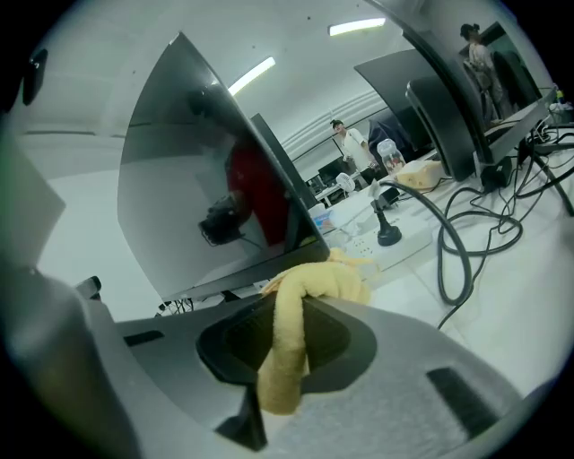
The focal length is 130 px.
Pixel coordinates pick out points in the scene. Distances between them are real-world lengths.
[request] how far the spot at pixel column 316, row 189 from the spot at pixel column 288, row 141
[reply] 4.2 ft
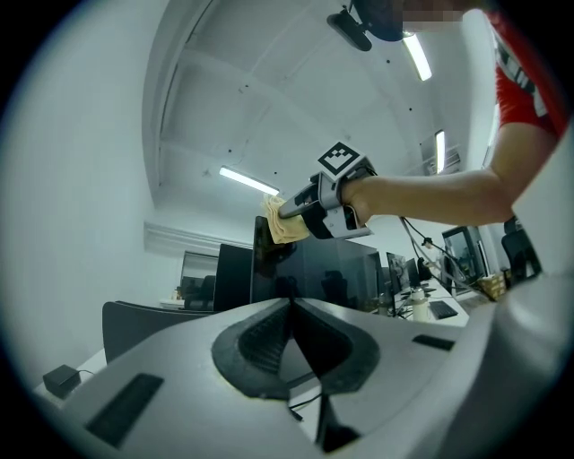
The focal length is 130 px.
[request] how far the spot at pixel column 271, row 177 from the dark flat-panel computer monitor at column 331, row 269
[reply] 10.1 ft
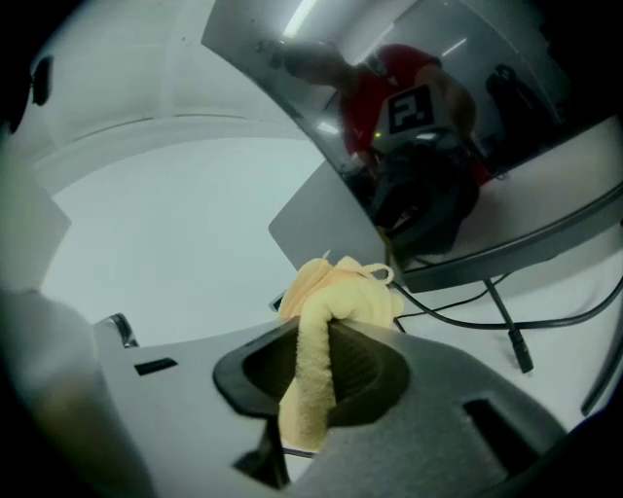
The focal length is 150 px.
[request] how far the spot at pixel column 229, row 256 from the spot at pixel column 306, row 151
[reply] 8.0 ft
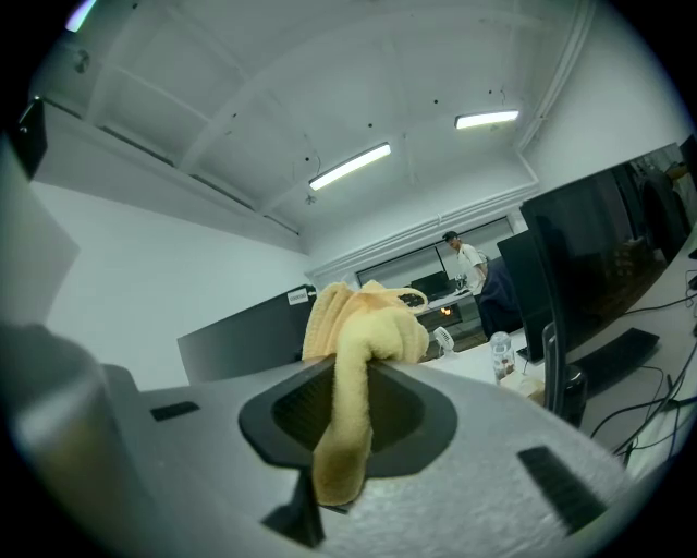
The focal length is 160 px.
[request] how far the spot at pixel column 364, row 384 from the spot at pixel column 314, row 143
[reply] 9.4 ft
